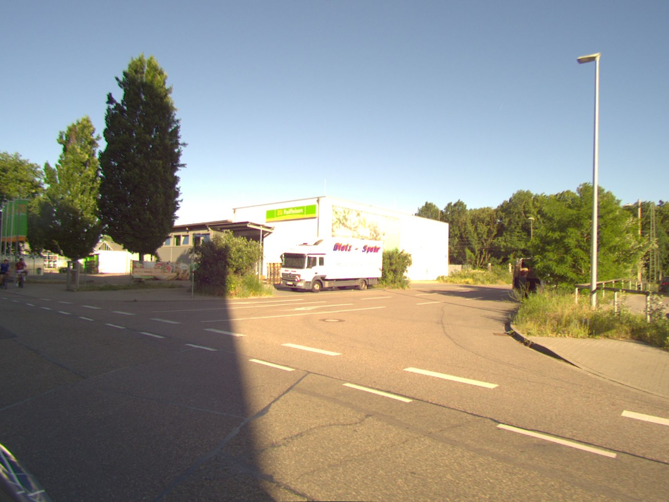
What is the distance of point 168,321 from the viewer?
12.8 m

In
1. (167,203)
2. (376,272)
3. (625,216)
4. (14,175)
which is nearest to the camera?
(625,216)

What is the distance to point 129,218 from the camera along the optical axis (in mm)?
25282

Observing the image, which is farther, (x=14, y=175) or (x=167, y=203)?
(x=14, y=175)

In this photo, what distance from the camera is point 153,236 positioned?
1038 inches

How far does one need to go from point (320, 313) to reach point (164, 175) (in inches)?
645

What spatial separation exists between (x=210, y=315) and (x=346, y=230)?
2708 cm

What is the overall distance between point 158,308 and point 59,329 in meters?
8.72

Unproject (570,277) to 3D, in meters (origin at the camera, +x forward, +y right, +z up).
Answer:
(20.02, 11.27, -1.22)

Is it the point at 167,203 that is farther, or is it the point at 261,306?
the point at 167,203

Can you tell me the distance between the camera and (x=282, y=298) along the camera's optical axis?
984 inches

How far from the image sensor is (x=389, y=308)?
1977cm

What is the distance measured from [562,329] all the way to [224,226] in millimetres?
42667

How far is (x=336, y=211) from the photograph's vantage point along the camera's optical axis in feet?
132

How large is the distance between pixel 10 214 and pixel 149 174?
70.5 feet

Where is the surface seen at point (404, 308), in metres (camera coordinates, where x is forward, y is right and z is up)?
(19.71, 3.32, -2.66)

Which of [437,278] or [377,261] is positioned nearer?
[377,261]

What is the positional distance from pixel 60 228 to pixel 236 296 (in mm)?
21217

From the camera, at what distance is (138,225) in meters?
25.8

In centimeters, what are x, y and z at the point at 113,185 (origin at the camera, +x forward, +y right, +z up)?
(2495, -1324, 385)

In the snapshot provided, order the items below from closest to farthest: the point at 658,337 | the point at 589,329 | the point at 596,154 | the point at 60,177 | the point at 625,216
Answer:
the point at 658,337, the point at 589,329, the point at 596,154, the point at 625,216, the point at 60,177

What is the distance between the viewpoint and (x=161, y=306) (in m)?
19.6

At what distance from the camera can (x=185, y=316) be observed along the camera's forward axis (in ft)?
47.5
